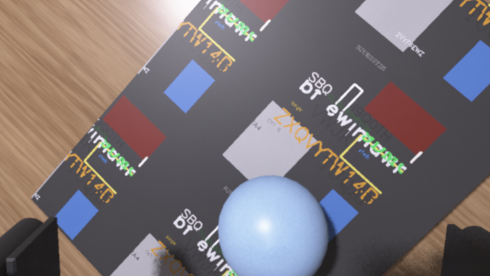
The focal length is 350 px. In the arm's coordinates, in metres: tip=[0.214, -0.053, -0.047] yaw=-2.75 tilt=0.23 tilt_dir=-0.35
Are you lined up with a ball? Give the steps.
Ball: pixel (273, 232)
Going straight down, the gripper lands at: (255, 227)
Error right in the picture ≈ 0.006 m
Error up in the picture ≈ -0.001 m
Picture right, in the arm's axes = (cos(yaw), sin(yaw)) = (cos(-2.75), sin(-2.75)) = (-0.924, -0.382)
Picture up, in the arm's axes = (-sin(yaw), cos(yaw)) = (0.382, -0.924)
Move = error right * picture right + error up * picture up = 0.006 * (-0.924, -0.382) + (-0.001) * (0.382, -0.924) = (-0.006, -0.001) m
New position = tip + move = (0.214, -0.053) + (-0.006, -0.001) = (0.208, -0.054) m
Length of the move = sqrt((-0.006)^2 + (-0.001)^2) = 0.006 m
Lined up (within 0.02 m)? 0.006 < 0.02, so yes
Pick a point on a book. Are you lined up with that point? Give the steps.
Book: pixel (299, 98)
Going straight down, the gripper lands at: (255, 227)
Error right in the picture ≈ 0.017 m
Error up in the picture ≈ 0.046 m
Picture right, in the arm's axes = (cos(yaw), sin(yaw)) = (cos(-2.75), sin(-2.75)) = (-0.924, -0.382)
Picture up, in the arm's axes = (-sin(yaw), cos(yaw)) = (0.382, -0.924)
Move = error right * picture right + error up * picture up = 0.017 * (-0.924, -0.382) + 0.046 * (0.382, -0.924) = (0.002, -0.049) m
New position = tip + move = (0.214, -0.053) + (0.002, -0.049) = (0.216, -0.102) m
Length of the move = sqrt(0.002^2 + (-0.049)^2) = 0.049 m
Lined up (within 0.02 m)? 0.049 >= 0.02, so no
